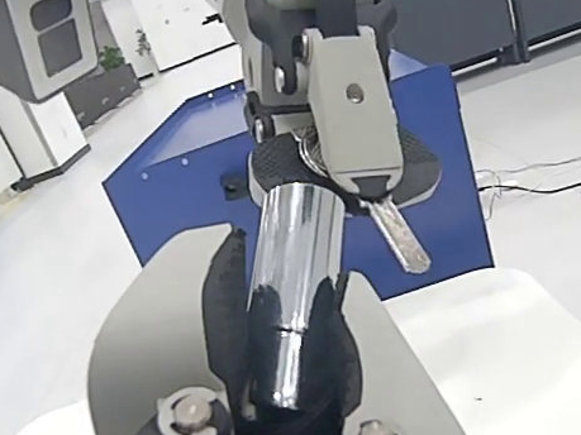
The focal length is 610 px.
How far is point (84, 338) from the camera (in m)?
2.488
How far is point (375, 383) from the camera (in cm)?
9.9
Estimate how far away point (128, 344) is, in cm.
9.6
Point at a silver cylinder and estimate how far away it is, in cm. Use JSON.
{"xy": [301, 218], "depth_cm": 12.2}
